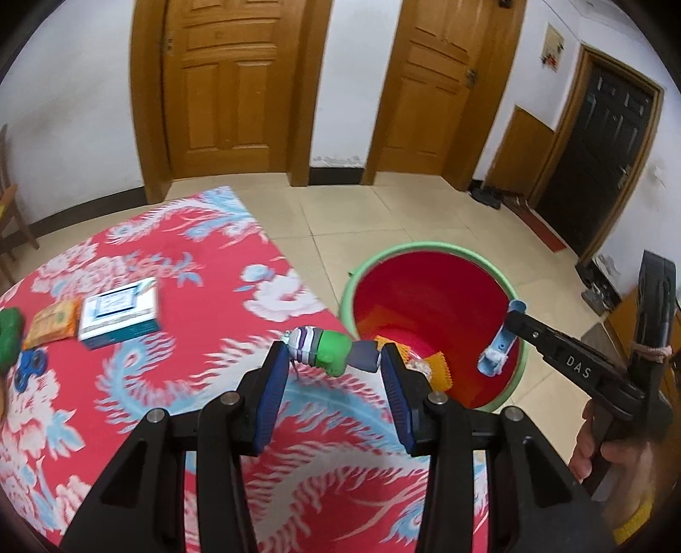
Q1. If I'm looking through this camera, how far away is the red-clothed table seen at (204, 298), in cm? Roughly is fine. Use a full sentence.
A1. The distance from the camera to the red-clothed table seen at (204, 298) is 22 cm.

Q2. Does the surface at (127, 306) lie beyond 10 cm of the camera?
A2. Yep

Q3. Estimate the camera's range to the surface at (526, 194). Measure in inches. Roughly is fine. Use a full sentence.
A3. Relative to the camera, the surface at (526, 194) sits at a depth of 80 in.

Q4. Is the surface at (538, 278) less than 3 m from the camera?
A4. Yep

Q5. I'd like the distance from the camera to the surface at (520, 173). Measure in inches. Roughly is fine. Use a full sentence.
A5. The surface at (520, 173) sits 72 in from the camera.

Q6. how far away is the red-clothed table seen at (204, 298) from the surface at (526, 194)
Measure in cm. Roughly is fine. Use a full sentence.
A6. The direct distance between the surface at (526, 194) and the red-clothed table seen at (204, 298) works out to 286 cm.

